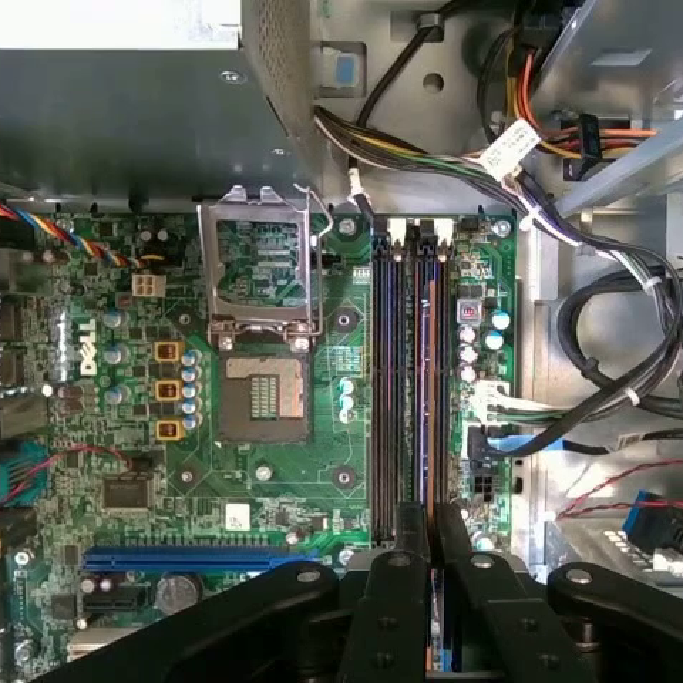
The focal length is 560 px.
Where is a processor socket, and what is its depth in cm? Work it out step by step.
Position in the image: (265, 386)
Endpoints: (221, 399), (306, 399)
Span in pixels = 306 − 221 = 85 px
Physical span ≈ 4.0 cm
Distance = focal length × physical span ÷ span in pixels = 560 × 4.0 ÷ 85 = 26.4 cm
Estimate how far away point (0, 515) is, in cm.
25.4
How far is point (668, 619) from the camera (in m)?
0.09
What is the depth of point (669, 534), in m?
0.22
